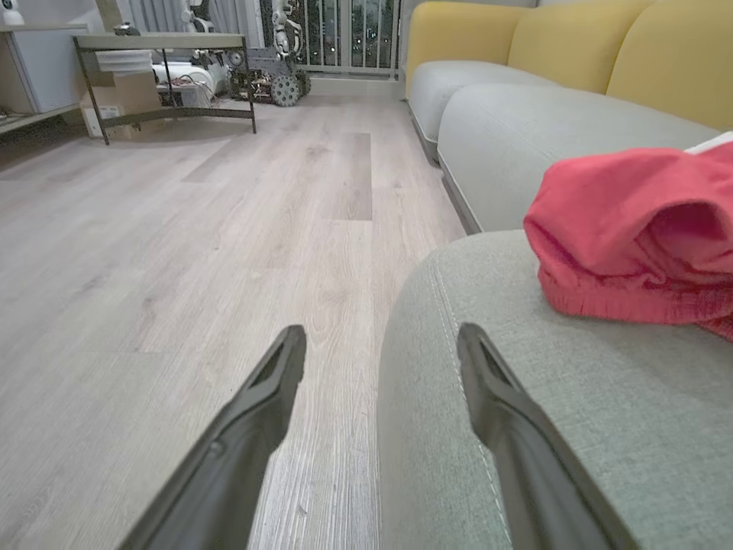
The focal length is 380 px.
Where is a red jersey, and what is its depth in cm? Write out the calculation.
Position in the image: (653, 230)
Opposite edges: (688, 323), (732, 140)
Size in the image = sqrt((732 - 688)^2 + (323 - 140)^2) = 188 px
Physical size: about 10.8 cm
Depth = focal length * physical size / size in the image = 380 * 10.8 / 188 = 21.8 cm
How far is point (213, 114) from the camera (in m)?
2.164
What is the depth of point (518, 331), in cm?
25.8
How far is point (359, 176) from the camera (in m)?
1.612
